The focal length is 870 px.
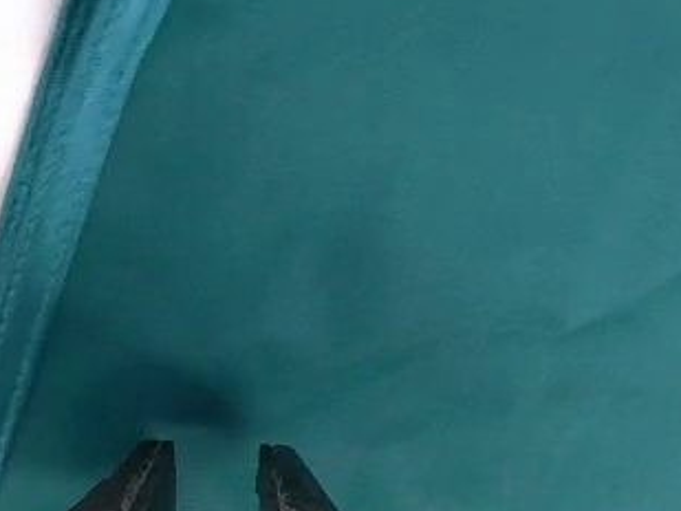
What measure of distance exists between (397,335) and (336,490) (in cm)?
3.4

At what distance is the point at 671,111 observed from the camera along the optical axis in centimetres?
15.3

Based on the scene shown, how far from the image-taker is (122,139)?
12.7cm

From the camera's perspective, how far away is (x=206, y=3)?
12.4cm

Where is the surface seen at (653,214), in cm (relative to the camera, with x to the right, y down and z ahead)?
(5.5, -0.7, 16.1)

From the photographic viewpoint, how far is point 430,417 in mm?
164

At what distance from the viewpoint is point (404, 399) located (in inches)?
6.32

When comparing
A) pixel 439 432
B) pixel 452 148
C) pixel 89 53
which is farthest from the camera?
pixel 439 432

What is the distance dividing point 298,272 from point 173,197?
0.025 metres

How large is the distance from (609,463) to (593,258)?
5.0cm

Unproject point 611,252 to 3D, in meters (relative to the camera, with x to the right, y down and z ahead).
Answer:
(0.048, 0.000, 0.161)

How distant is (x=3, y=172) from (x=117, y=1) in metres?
0.030

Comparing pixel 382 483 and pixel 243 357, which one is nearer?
pixel 243 357

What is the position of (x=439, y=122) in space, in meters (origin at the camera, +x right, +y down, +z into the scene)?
(0.015, -0.021, 0.142)

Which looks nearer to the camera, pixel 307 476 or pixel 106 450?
pixel 307 476

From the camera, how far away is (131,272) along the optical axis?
0.135m

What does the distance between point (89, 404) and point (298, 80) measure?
63mm

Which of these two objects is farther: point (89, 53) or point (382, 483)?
point (382, 483)

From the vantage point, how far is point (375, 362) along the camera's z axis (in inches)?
6.12

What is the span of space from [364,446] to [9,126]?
0.085 m

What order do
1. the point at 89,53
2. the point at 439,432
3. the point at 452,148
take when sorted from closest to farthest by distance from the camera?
the point at 89,53
the point at 452,148
the point at 439,432

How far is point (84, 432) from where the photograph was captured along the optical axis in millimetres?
143

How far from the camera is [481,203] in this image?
149 millimetres
